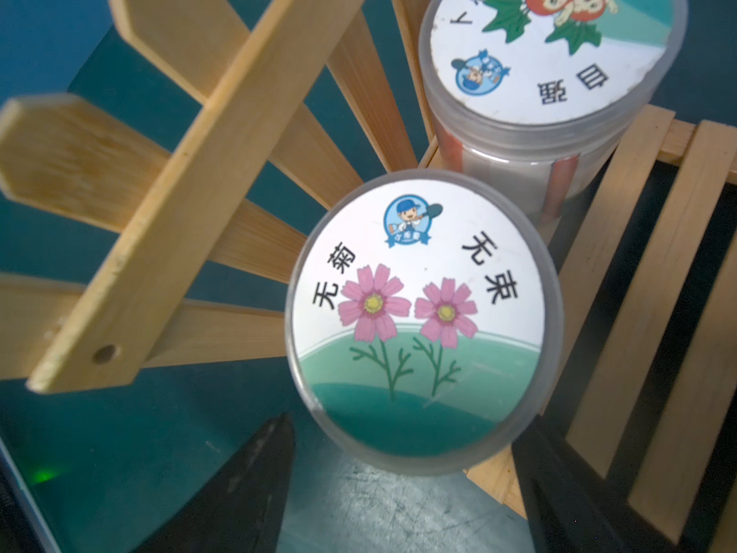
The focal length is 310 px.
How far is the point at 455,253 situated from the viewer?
0.300 ft

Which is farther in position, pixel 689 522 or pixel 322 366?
pixel 689 522

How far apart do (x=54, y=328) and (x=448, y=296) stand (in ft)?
0.314

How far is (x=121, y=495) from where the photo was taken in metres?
0.247

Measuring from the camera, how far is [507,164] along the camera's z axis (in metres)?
0.109

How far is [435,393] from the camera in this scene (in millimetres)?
83

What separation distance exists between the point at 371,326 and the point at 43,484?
0.336 m

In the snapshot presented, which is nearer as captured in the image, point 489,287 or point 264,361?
point 489,287

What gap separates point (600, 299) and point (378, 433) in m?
0.148

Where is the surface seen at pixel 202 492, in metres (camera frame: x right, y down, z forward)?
(-0.035, 0.043, 0.072)

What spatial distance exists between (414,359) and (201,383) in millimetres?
211

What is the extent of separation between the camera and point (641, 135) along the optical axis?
6.01 inches

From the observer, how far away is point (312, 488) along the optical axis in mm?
201

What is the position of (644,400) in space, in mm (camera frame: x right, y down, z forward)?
(138, 58, 145)

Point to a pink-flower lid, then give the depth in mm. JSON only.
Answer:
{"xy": [421, 316], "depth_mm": 90}

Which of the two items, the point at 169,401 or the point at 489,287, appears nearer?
the point at 489,287

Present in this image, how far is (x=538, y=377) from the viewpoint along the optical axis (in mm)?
78

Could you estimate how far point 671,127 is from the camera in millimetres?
152
